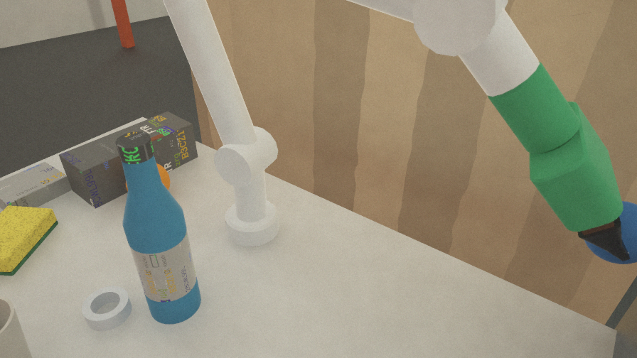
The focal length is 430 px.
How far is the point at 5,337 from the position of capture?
0.402 meters

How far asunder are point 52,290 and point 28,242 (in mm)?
88

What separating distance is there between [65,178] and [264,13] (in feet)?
1.454

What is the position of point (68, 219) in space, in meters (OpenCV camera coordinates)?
(-0.375, 0.061, 0.650)

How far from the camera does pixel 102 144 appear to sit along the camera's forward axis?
69.3 centimetres

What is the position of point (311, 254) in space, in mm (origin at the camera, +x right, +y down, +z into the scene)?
(-10, 105, 601)

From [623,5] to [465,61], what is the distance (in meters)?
0.293

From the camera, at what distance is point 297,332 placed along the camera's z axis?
0.499 m

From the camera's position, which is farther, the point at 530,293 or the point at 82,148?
the point at 82,148

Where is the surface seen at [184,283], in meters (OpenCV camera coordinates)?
(-0.149, 0.117, 0.481)

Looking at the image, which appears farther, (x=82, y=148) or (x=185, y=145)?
(x=185, y=145)

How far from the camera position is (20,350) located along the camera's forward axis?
0.428m

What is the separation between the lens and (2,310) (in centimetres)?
43.5

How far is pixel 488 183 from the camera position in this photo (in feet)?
2.262

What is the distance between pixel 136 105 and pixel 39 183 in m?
2.086

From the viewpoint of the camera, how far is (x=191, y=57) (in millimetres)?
491

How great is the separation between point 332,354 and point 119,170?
43.7 centimetres

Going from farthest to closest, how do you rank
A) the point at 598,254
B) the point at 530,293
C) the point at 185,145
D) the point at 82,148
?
the point at 185,145
the point at 82,148
the point at 530,293
the point at 598,254

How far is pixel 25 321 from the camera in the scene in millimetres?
504

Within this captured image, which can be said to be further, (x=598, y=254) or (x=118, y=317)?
(x=118, y=317)

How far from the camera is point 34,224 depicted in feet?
1.959

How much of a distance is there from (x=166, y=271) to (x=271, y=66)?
508mm

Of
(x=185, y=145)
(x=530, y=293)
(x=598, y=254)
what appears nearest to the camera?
(x=598, y=254)
